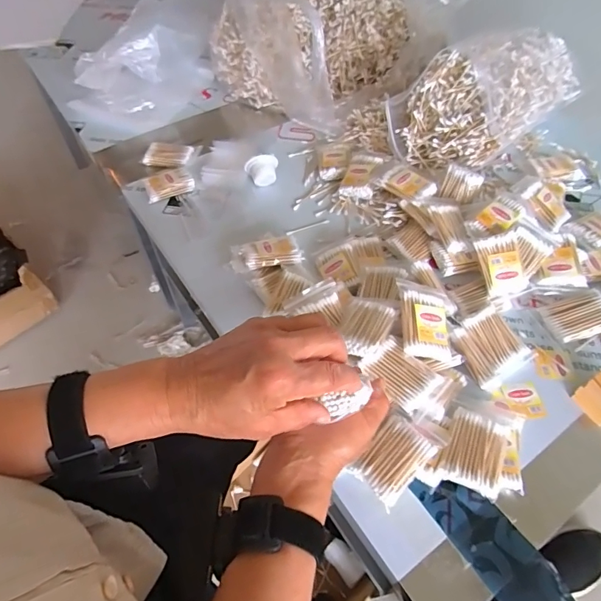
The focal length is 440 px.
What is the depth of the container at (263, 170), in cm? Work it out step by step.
Endpoints: (244, 165), (278, 165)
Physical size ~ 5.4 cm
Size in the image = 278 - 244 = 34 px
Depth = focal length * physical size / size in the image = 440 * 5.4 / 34 = 69.9 cm
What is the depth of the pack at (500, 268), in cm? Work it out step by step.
Endpoints: (493, 235), (510, 295)
Physical size ~ 8.0 cm
Size in the image = sqrt((510 - 493)**2 + (295 - 235)**2) = 62 px
Depth = focal length * physical size / size in the image = 440 * 8.0 / 62 = 56.8 cm
